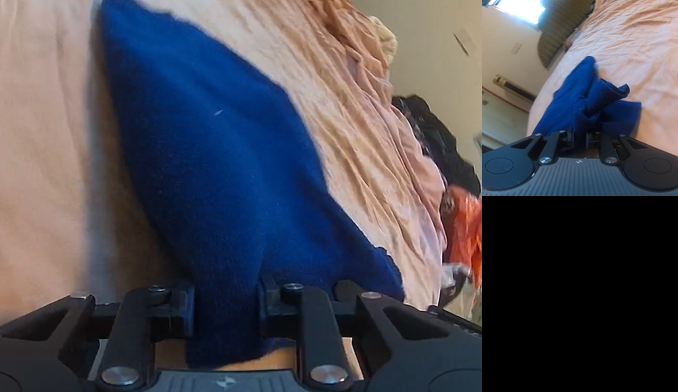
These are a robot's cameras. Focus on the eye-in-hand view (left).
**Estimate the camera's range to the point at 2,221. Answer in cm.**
The point at 2,221 sits about 12.9 cm away.

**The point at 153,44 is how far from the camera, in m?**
It's roughly 0.231 m from the lens.

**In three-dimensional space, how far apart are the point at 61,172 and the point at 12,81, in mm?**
Around 60 mm, point to point.

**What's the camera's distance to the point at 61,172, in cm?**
It's about 16.3 cm away.

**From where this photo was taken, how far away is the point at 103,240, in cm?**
About 16.6 cm from the camera.

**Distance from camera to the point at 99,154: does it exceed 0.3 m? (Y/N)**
N.

